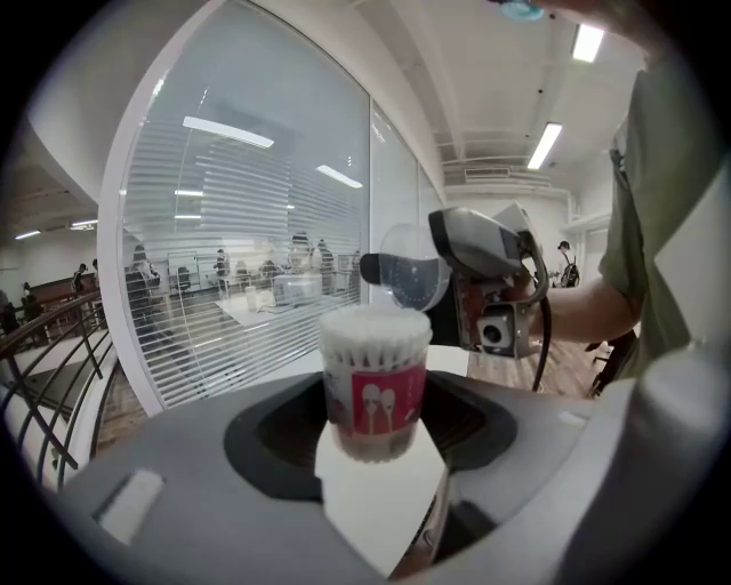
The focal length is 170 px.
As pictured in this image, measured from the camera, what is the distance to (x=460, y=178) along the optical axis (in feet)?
10.083

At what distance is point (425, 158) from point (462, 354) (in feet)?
7.944

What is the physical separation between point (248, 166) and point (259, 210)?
0.156 m

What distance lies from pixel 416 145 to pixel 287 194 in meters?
1.869

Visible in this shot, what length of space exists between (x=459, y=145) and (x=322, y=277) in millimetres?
3470

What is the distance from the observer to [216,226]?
0.388 m

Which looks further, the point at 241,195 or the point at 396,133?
the point at 396,133

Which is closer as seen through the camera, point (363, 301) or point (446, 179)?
point (363, 301)

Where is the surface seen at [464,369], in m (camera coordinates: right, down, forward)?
(0.372, 0.304, 0.572)

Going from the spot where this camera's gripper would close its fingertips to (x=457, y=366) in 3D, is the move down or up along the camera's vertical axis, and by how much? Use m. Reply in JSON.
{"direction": "down", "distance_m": 0.244}

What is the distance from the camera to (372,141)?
923mm

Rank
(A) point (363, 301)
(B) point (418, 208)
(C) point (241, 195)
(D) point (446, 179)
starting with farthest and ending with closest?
1. (D) point (446, 179)
2. (B) point (418, 208)
3. (A) point (363, 301)
4. (C) point (241, 195)

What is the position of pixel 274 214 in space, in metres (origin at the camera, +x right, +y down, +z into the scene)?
(-0.325, -0.269, 0.536)

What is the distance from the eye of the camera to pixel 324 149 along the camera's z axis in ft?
2.118

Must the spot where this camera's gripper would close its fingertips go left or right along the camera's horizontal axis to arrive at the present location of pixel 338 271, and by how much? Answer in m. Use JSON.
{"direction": "left", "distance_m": 0.148}

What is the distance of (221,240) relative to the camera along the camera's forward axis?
407 mm

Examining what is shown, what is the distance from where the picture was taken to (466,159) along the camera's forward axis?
2.548 metres

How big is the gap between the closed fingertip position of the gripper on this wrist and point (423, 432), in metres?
0.389

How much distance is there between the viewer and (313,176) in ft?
2.079

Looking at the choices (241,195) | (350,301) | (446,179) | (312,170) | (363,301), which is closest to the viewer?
(241,195)

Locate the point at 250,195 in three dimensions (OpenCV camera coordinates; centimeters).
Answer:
(-37.4, -30.5, 45.2)

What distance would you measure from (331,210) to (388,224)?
0.572m

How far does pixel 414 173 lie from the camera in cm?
161.3

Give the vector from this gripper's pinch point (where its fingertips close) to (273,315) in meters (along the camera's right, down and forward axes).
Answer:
(-0.349, 0.041, 0.471)

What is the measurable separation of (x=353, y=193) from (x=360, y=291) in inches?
21.93

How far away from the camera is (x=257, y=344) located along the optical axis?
20.89 inches

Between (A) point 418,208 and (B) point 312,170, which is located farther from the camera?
(A) point 418,208
